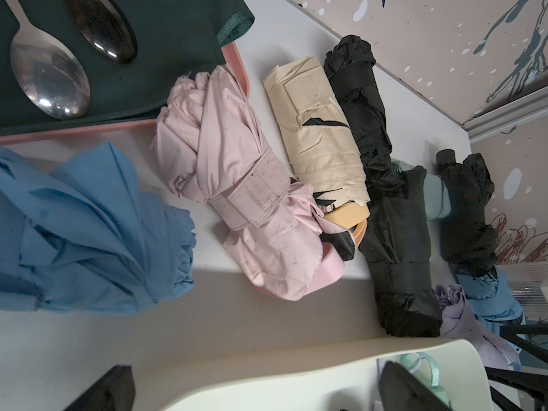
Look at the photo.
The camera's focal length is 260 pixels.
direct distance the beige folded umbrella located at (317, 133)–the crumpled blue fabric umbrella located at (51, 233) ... 22.2 centimeters
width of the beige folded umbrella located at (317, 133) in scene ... 6.8 centimeters
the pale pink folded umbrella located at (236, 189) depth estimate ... 17.9 centimeters
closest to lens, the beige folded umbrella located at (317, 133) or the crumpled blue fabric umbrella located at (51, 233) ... The crumpled blue fabric umbrella
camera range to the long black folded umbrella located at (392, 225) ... 28.6 centimeters
